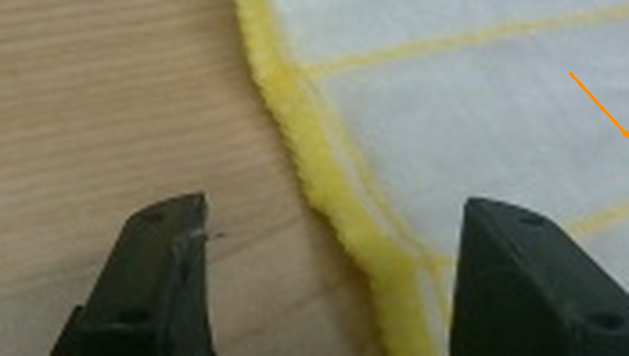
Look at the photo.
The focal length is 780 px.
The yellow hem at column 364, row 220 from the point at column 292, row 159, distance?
My estimate is 1.7 centimetres.
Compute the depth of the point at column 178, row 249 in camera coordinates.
Approximately 8.7 centimetres.
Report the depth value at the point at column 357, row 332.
It's about 12.2 centimetres away.
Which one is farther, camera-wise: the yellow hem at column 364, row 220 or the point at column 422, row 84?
I think the point at column 422, row 84.
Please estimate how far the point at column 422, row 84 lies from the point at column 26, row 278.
That's roughly 8.1 centimetres.
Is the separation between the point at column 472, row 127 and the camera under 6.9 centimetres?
no
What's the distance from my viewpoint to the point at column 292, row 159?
The camera is 13.8 centimetres from the point at column 292, row 159.
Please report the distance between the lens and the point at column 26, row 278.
Depth: 11.7 centimetres.
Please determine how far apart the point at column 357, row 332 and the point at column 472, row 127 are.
Somewhere around 4.9 centimetres.
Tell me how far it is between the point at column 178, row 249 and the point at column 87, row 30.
approx 7.5 centimetres
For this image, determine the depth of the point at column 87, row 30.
Close to 14.7 centimetres.
